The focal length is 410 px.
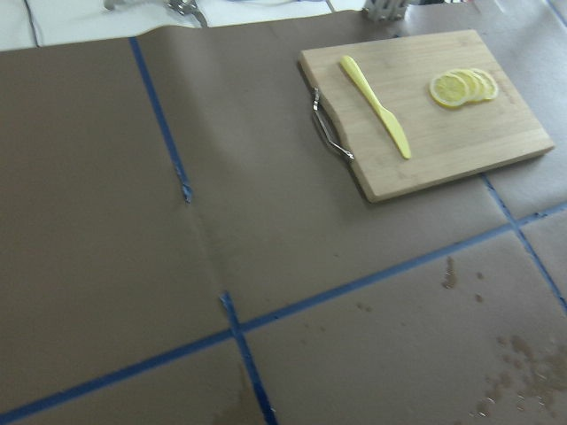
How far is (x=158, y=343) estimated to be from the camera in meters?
0.401

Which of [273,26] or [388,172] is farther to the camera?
[273,26]

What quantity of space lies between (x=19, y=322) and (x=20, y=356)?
0.102 ft

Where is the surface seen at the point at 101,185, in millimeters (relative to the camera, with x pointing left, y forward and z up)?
(201, 454, 32)

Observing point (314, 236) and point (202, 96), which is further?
point (202, 96)

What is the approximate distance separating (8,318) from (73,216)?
0.113 metres

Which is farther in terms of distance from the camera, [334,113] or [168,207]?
[334,113]

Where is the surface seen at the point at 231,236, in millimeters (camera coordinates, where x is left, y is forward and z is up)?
(59, 463, -25)

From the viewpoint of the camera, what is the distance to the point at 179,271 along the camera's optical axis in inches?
17.11

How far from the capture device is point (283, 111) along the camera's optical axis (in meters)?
0.552

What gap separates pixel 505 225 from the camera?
55.3cm

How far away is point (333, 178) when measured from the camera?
52.4cm

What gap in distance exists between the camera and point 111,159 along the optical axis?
0.470 meters

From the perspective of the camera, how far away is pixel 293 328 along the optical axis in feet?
1.429

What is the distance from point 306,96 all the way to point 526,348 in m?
0.420

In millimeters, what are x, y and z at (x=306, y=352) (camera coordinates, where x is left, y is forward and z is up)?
(-24, 429, -144)

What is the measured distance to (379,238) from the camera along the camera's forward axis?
503 mm

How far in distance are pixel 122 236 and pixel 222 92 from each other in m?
0.231

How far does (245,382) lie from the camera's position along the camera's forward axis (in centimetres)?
40.4

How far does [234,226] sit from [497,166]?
38.3 cm

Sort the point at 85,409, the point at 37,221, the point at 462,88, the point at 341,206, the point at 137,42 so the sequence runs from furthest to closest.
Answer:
the point at 462,88 → the point at 137,42 → the point at 341,206 → the point at 37,221 → the point at 85,409

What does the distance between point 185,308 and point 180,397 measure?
8.3 cm

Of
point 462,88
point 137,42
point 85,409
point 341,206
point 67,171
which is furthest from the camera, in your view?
point 462,88
